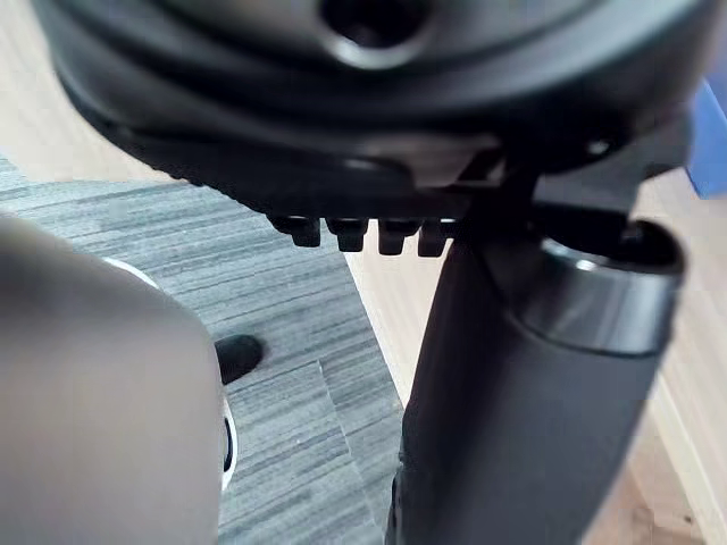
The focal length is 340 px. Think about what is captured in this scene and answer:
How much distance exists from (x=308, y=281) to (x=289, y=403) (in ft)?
0.697

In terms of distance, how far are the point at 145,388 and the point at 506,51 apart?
0.153m

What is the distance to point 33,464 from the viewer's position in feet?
0.207

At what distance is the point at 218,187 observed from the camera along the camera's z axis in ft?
0.195

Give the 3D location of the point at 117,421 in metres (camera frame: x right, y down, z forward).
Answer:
(-0.063, 0.032, 0.082)

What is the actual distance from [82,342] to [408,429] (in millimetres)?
115

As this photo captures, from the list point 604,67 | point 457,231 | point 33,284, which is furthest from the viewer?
point 33,284

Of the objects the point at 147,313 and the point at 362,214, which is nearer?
the point at 362,214

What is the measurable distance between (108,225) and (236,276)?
0.208 metres

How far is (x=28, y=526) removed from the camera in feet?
0.203

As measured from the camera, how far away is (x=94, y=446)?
75mm

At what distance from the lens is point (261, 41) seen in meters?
0.036

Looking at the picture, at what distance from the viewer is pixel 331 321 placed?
61.0cm

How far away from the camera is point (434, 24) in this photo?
1.38 inches

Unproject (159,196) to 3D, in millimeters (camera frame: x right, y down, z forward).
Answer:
(-367, -157, 569)

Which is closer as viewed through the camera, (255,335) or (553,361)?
(553,361)

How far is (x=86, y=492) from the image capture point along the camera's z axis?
0.070 m

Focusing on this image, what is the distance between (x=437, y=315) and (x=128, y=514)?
86 millimetres

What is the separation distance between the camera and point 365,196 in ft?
0.186

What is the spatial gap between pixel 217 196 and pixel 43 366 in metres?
0.563

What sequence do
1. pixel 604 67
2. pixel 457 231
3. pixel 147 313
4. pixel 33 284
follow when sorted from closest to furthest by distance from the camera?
pixel 604 67 → pixel 457 231 → pixel 33 284 → pixel 147 313

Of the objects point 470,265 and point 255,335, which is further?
point 255,335

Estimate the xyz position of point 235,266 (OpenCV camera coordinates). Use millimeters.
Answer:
(-245, -42, 582)
